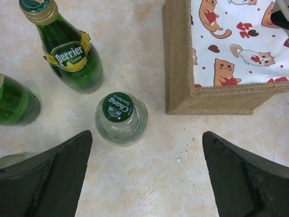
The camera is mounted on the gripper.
Can you see whether the standing green bottle at (71, 60) or pixel (33, 108) is farther from the camera?
Answer:
pixel (33, 108)
Q: distance between pixel (45, 210) and the standing green bottle at (71, 60)?
Answer:
17.9 centimetres
Tell me the distance between the camera and pixel (45, 210).
Answer:
8.4 centimetres
Depth estimate for pixel (189, 137), please.
Answer:
33.0 centimetres
